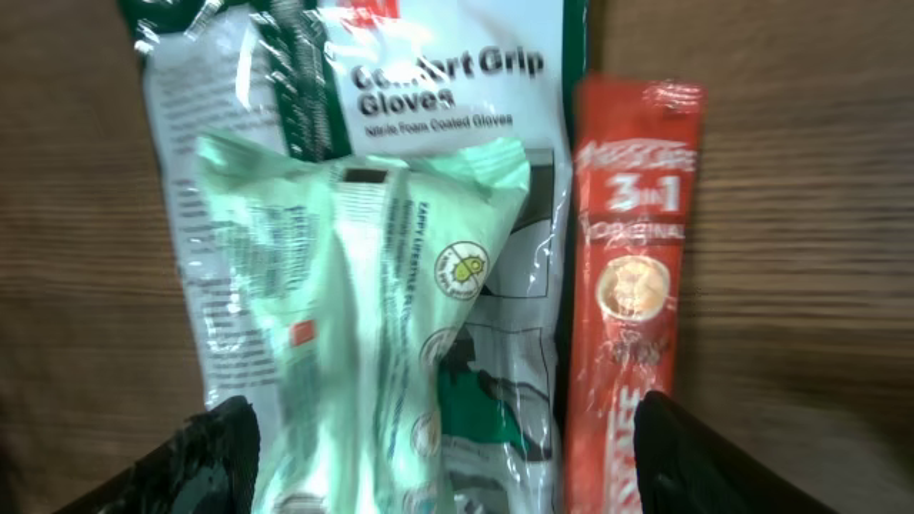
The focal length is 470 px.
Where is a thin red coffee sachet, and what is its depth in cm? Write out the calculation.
Position in the image: (639, 116)
Endpoints: (576, 294), (677, 297)
Size in pixels = sqrt((677 - 576)^2 + (297 - 294)^2) = 101 px
Actual size ≈ 2.5 cm
Depth = focal length * actual size / size in pixels = 470 * 2.5 / 101 = 11.6 cm
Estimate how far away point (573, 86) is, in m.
0.113
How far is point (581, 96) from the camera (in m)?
0.113
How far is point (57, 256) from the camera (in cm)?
19.2
